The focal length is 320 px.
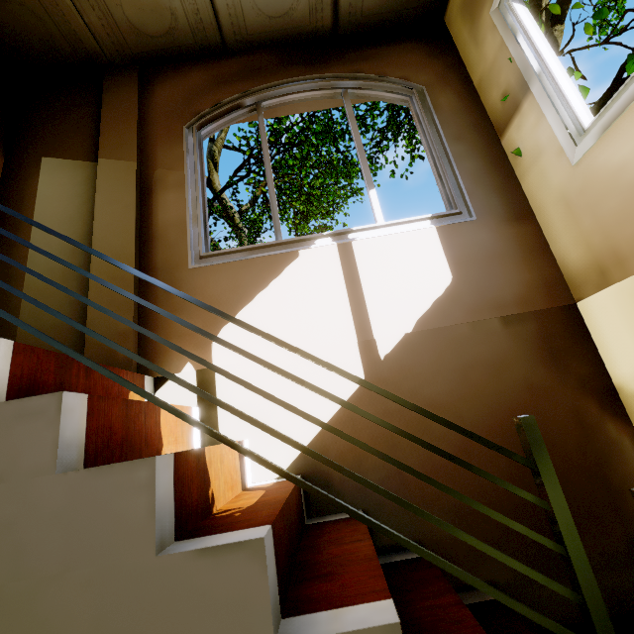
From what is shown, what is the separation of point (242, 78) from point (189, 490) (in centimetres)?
313

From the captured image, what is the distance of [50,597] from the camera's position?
763mm

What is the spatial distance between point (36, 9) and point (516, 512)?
15.1 ft

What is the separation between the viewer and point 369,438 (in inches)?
69.9

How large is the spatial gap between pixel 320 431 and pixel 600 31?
17.9 metres

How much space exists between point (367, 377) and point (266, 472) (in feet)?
2.51

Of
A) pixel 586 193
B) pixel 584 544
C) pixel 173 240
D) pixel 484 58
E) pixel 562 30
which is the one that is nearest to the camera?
pixel 584 544

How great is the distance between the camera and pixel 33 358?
115 centimetres

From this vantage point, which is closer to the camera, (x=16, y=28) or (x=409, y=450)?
(x=409, y=450)

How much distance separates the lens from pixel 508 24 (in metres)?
2.12

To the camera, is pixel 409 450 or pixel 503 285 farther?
pixel 503 285

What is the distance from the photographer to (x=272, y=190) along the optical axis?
2393 millimetres

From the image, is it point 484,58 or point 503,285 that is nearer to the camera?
point 503,285

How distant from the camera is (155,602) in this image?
2.46ft

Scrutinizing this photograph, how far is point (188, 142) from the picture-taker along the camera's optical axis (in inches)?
100

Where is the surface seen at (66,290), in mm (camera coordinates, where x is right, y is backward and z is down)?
(-850, -1077, -89)

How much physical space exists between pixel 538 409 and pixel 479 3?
115 inches

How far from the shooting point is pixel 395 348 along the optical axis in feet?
6.33

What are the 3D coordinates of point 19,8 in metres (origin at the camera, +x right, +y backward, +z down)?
(-2.20, -2.34, -2.28)

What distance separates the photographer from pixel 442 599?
1143 millimetres

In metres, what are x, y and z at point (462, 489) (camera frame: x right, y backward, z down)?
(0.77, -1.67, 0.91)

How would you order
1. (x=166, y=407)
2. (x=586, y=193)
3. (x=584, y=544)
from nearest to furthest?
(x=166, y=407)
(x=584, y=544)
(x=586, y=193)

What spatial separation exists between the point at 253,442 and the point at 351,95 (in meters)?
2.89
